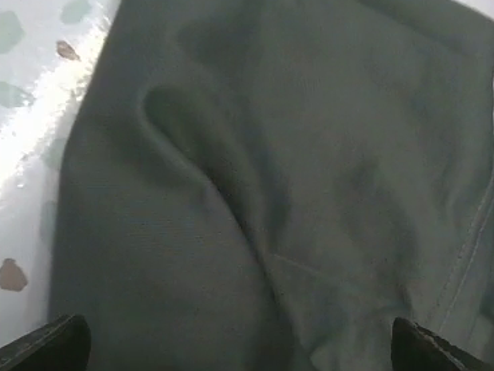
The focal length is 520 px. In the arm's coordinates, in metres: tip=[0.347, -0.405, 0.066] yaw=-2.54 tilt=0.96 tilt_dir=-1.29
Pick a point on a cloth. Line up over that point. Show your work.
Cloth: at (277, 190)
Going straight down, the gripper lands at: (199, 316)
Offset right in the picture: about 0.032 m
Offset up in the picture: about 0.046 m
Picture right, in the arm's axes = (cos(yaw), sin(yaw)) = (cos(-2.54), sin(-2.54)) = (-0.824, -0.566)
Picture up, in the arm's axes = (-sin(yaw), cos(yaw)) = (0.566, -0.824)
Move = offset right * picture right + offset up * picture up = 0.032 * (-0.824, -0.566) + 0.046 * (0.566, -0.824) = (0.000, -0.056) m
Target = tip + move = (0.347, -0.405) + (0.000, -0.056) = (0.347, -0.461) m
Distance to move = sqrt(0.000^2 + (-0.056)^2) = 0.056 m
Lined up before the move (within 0.02 m)? 0.056 >= 0.02, so no
